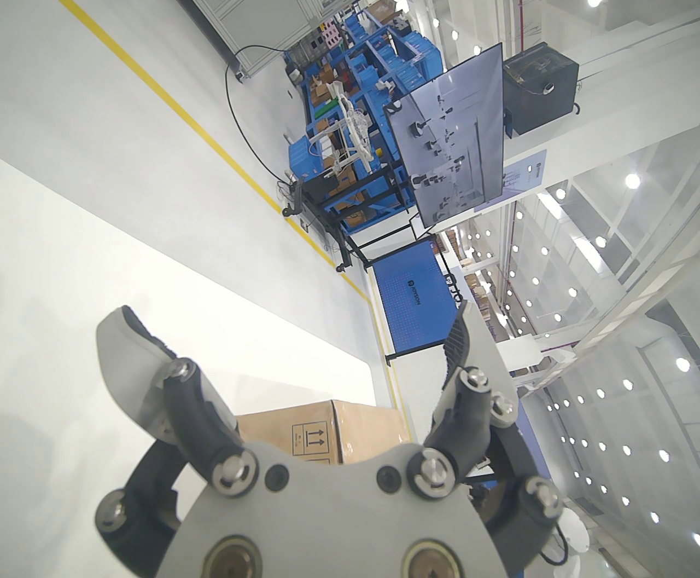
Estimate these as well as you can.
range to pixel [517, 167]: 297.6 cm
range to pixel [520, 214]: 516.1 cm
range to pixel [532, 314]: 568.4 cm
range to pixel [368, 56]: 408.0 cm
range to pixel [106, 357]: 7.8 cm
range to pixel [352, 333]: 270.4 cm
